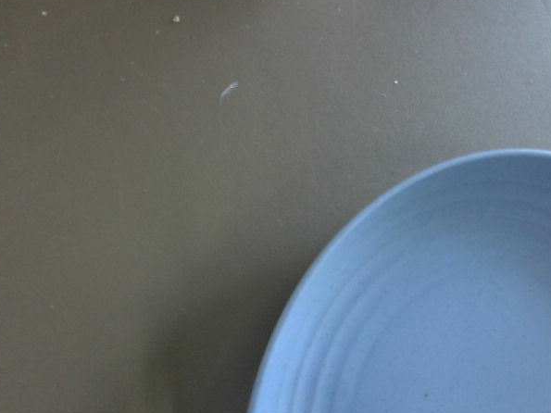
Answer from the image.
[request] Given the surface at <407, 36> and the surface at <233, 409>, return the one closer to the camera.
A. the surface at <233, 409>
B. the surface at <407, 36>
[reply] A. the surface at <233, 409>
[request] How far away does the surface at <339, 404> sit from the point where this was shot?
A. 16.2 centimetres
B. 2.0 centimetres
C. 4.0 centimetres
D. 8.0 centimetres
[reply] A. 16.2 centimetres
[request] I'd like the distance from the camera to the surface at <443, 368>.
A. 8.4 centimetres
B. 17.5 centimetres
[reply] B. 17.5 centimetres
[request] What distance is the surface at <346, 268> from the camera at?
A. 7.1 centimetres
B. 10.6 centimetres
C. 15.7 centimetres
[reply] C. 15.7 centimetres
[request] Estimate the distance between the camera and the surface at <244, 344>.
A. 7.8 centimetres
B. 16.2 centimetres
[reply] B. 16.2 centimetres
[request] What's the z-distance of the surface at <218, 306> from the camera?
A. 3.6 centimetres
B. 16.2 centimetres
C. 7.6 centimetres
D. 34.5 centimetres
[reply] B. 16.2 centimetres
